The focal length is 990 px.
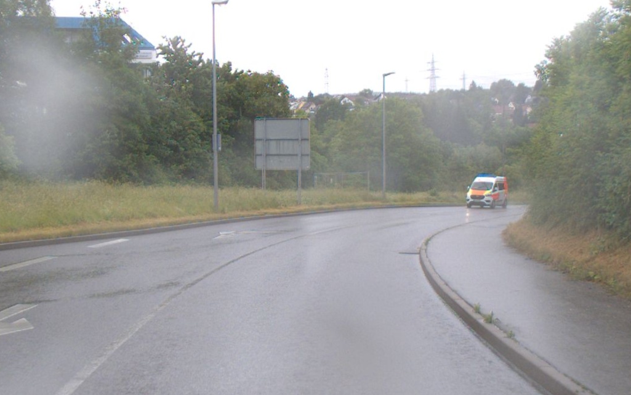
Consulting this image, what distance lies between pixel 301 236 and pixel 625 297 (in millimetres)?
16978

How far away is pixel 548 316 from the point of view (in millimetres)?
11576

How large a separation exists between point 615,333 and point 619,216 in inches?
298

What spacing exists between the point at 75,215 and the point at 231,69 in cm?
5203

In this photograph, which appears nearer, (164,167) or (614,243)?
(614,243)

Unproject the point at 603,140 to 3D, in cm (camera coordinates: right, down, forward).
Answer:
(498, -95, 1770)

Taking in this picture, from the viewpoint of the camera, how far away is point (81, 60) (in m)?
61.4

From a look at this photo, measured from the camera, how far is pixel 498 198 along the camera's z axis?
7596 centimetres

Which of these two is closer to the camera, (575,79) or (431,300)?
(431,300)

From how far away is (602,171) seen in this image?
18.1 meters

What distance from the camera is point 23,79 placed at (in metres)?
47.5

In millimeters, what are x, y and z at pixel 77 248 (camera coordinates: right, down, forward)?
(-5184, 1068, 21361)

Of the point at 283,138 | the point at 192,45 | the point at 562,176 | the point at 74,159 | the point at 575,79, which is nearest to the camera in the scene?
the point at 562,176

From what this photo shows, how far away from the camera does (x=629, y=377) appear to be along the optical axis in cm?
793

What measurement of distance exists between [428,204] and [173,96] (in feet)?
64.1

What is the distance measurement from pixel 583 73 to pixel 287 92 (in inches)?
2091

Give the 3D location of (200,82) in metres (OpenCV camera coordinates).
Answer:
(-8.33, -7.94, 71.42)

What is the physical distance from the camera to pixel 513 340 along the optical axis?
989cm

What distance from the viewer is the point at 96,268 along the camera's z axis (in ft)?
56.7

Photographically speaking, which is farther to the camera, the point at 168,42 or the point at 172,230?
the point at 168,42

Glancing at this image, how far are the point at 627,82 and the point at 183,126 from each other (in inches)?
1934

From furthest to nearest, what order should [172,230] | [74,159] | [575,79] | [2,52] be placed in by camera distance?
[74,159], [2,52], [172,230], [575,79]

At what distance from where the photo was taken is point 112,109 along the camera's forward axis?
203 feet
